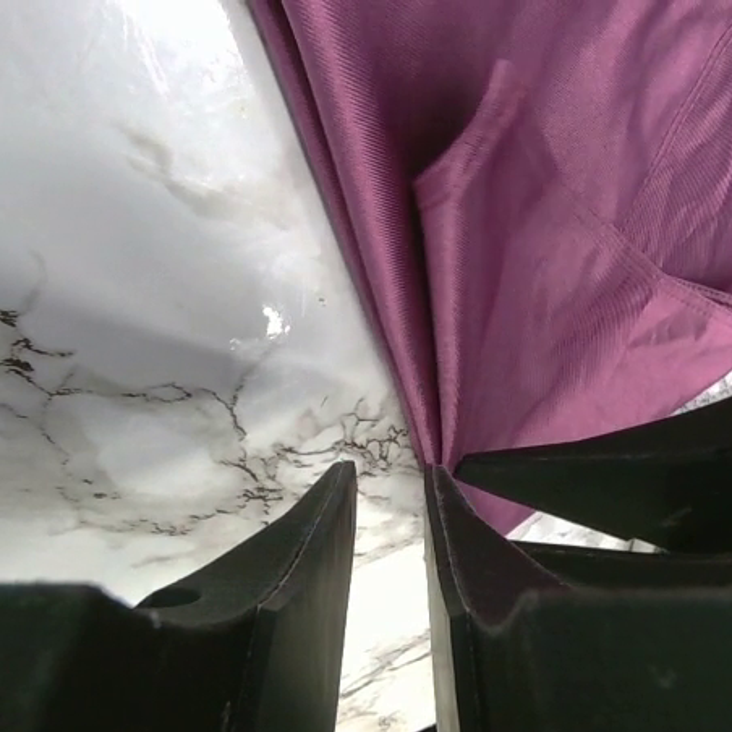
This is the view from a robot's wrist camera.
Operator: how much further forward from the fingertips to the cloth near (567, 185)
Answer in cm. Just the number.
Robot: 9.0
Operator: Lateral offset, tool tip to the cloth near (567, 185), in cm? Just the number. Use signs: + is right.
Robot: +5.2
